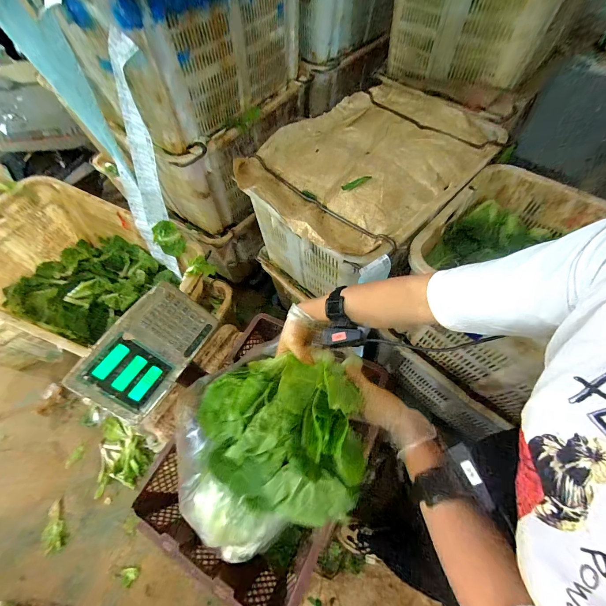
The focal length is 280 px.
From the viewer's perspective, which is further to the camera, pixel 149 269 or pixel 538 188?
pixel 149 269

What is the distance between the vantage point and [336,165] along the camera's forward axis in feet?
2.458

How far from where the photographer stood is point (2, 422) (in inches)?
49.46

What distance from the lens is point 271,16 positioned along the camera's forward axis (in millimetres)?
761

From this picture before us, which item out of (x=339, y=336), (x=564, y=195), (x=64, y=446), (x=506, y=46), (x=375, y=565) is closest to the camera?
(x=339, y=336)

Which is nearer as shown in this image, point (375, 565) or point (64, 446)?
point (375, 565)

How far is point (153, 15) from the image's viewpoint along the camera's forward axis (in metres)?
0.579

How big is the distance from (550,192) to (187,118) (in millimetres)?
1007

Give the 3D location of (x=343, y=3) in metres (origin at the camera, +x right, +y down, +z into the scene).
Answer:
(0.142, -1.042, 0.973)

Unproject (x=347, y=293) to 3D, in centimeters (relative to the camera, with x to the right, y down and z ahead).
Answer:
(7.4, -1.6, 46.3)

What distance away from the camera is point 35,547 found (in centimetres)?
101.1

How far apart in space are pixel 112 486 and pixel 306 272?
1158 millimetres

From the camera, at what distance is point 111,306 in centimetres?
103.9

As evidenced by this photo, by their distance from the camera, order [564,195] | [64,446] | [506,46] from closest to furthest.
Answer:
[564,195], [506,46], [64,446]

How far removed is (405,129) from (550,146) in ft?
3.659

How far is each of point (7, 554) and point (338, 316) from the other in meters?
1.533

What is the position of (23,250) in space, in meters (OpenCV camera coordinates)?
(-1.027, -0.192, 1.027)

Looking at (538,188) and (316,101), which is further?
(316,101)

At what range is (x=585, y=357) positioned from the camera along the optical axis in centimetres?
21.4

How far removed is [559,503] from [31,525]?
160.6 centimetres

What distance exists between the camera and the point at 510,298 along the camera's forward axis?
0.276 metres

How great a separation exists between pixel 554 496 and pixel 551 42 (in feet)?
4.586

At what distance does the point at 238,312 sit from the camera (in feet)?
4.707
